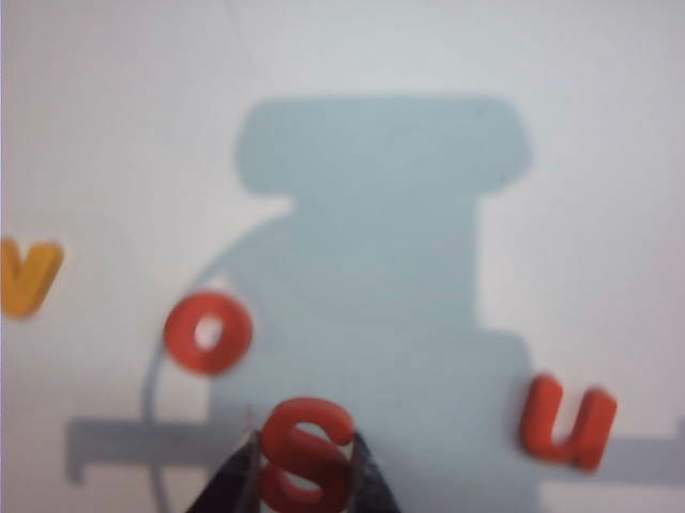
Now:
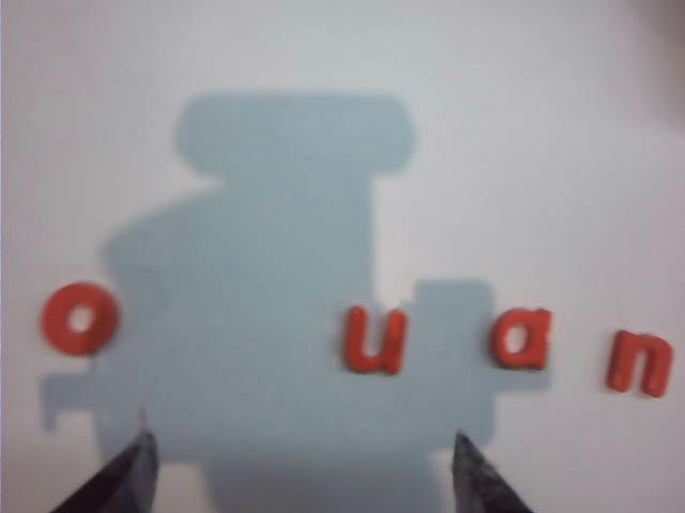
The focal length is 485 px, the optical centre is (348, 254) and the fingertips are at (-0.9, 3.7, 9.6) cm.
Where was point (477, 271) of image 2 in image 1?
out of view
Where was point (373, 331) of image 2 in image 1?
[565, 411]
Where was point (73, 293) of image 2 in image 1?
[203, 300]
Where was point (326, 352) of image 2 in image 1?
[500, 426]
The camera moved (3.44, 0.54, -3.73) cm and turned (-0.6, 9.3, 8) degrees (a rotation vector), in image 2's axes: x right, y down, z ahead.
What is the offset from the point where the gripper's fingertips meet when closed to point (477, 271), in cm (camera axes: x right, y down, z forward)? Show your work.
Same point in image 1: out of view, so can't triangulate
Depth by eye: about 18.7 cm
Right of the camera = (x - centre x) * depth / focal length = (477 - 348) * 18.7 / 485 = 5.0 cm
Down from the camera = (y - centre y) * depth / focal length = (271 - 254) * 18.7 / 485 = 0.7 cm
From the fingertips = (right, down, depth) - fingertips = (5.0, 0.7, 18.7) - (-0.9, 3.7, 9.6) = (5.9, -3.0, 9.1) cm
Would closing now pinch that exact spot? no
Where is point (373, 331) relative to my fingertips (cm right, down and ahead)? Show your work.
Same point in image 1: (565, 411)
Lens distortion: small
Corrected for the turn = (565, 411) rotated by (0.6, -9.3, -8) degrees = (494, 372)
Shift in x = 494 - 373 = 121 px
Pixels from centre = 494 - 348 = 146 px
Depth = (focal length * move right - pixels from centre * move ahead) / shift = (485 * 3.44 - 146 * (-3.73)) / 121 = (1668.4 - (-544.58)) / 121 = 2212.98 / 121 = 18.3 cm
Right of the camera = (x - centre x) * depth / focal length = (373 - 348) * 18.3 / 485 = 0.9 cm
Down from the camera = (y - centre y) * depth / focal length = (331 - 254) * 18.3 / 485 = 2.9 cm
From the fingertips = (right, down, depth) - fingertips = (0.9, 2.9, 18.3) - (-0.9, 3.7, 9.6) = (1.8, -0.8, 8.7) cm
Would closing now pinch that exact spot? no
